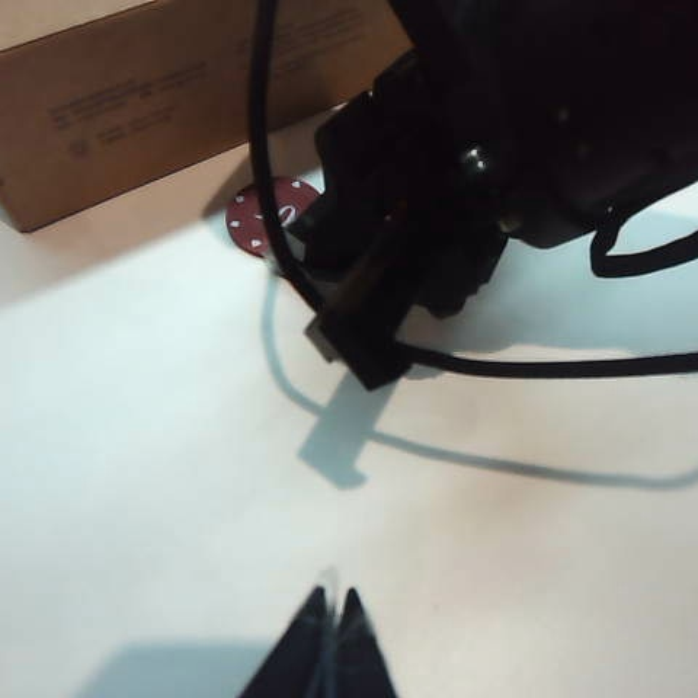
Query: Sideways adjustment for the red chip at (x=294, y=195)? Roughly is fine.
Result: Left 32 mm
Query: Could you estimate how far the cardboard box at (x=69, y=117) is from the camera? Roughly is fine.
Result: 221 mm
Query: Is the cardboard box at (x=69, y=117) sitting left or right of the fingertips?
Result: Left
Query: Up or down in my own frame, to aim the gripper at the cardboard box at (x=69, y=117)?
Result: Up
